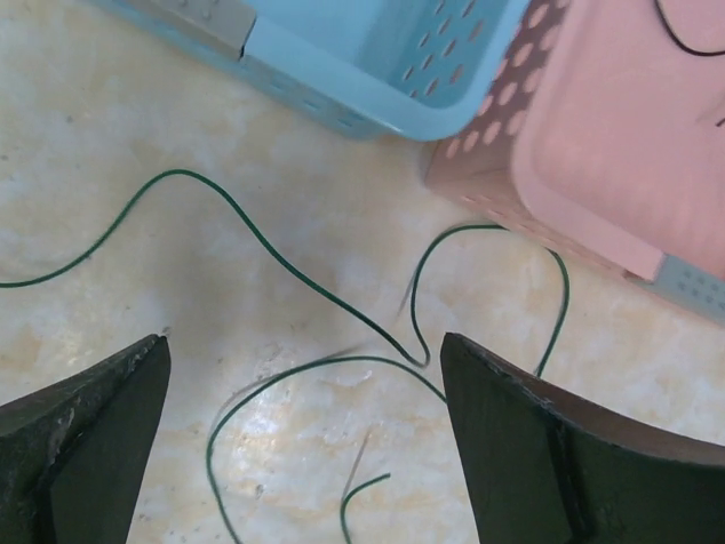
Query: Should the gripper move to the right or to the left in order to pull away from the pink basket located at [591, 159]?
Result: left
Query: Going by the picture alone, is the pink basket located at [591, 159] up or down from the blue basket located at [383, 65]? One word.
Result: down
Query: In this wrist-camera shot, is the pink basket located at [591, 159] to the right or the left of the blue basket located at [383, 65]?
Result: right
